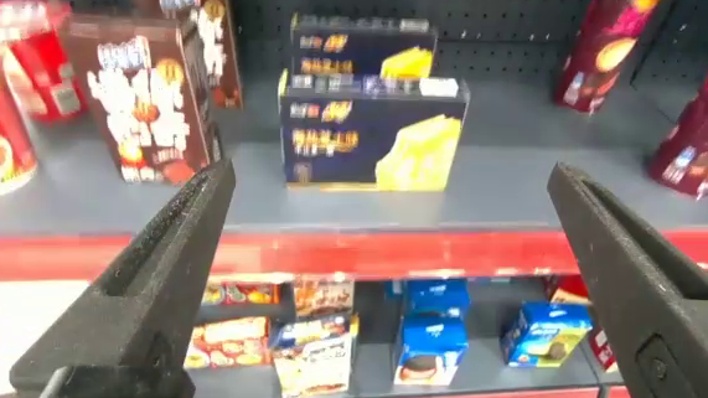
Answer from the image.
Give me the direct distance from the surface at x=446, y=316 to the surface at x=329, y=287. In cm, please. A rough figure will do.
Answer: Around 19 centimeters
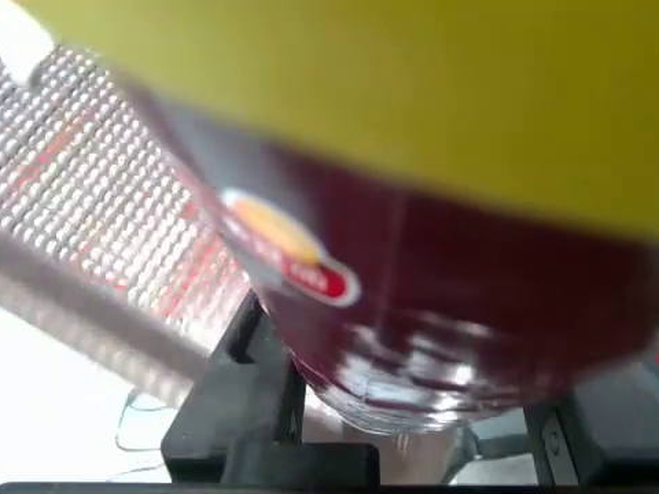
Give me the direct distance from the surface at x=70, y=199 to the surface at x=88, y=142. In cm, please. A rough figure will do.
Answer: Around 6 centimeters
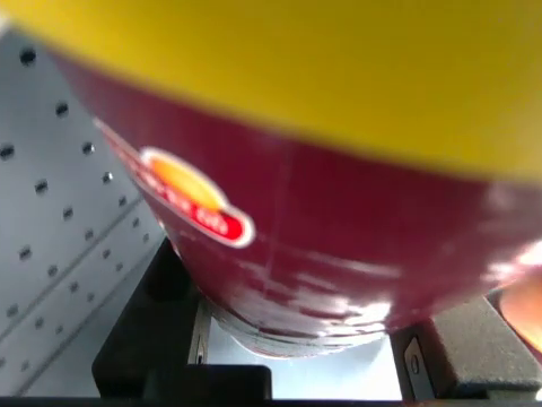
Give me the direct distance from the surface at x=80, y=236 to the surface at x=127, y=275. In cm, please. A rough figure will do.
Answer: Around 6 centimeters
